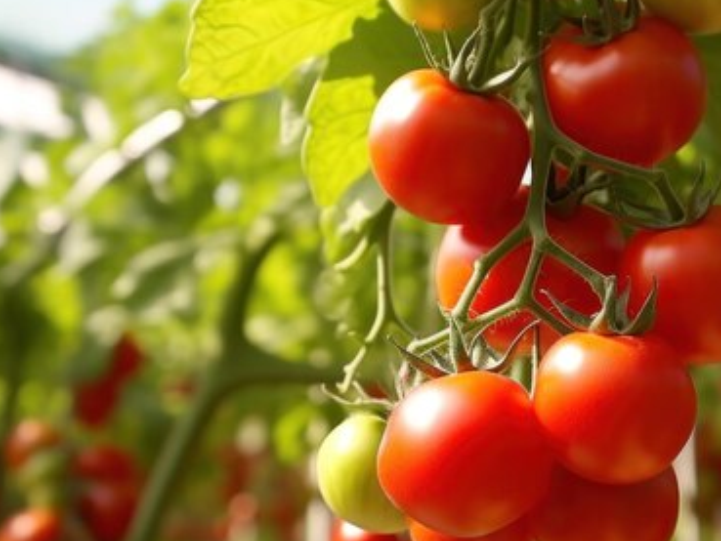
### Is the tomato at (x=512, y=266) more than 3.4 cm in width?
Yes.

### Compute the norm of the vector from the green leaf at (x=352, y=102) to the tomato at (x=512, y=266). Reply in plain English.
Straight-line distance, the green leaf at (x=352, y=102) to the tomato at (x=512, y=266): 12.2 cm.

